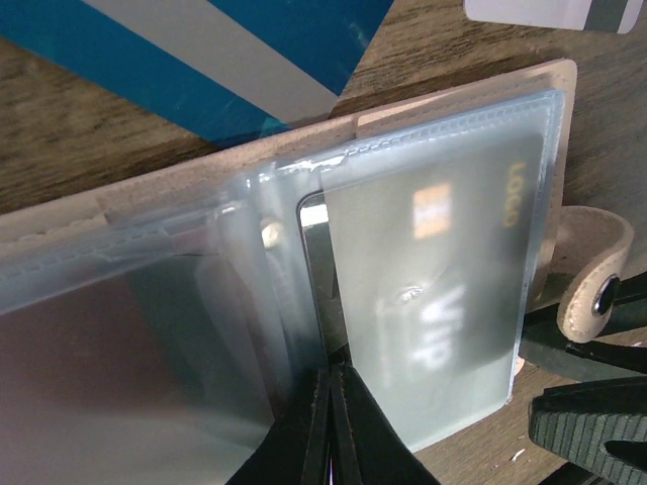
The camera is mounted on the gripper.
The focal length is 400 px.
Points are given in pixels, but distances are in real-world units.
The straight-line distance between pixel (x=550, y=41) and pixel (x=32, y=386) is 0.116 meters.
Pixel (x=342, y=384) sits 0.080 meters from the camera.
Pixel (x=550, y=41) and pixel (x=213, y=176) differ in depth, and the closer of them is pixel (x=213, y=176).
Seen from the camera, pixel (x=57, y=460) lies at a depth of 0.064 meters.
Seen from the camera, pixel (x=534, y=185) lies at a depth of 0.090 meters.
